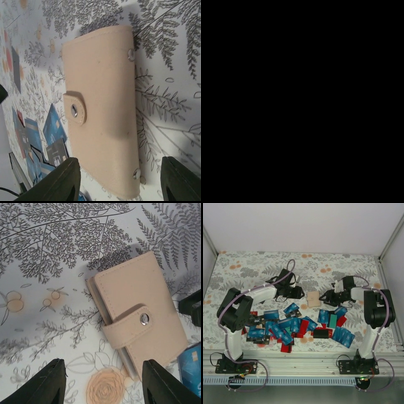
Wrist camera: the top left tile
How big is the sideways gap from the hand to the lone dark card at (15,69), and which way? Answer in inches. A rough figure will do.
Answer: The lateral move that lines the hand up with the lone dark card at (15,69) is 9 in left.
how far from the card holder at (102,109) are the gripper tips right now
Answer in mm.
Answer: Right now, the card holder at (102,109) is 36 mm from the gripper tips.
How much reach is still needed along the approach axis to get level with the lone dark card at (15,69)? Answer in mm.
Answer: Moving straight along its axis, the tool tip reaches the level of the lone dark card at (15,69) after 285 mm.
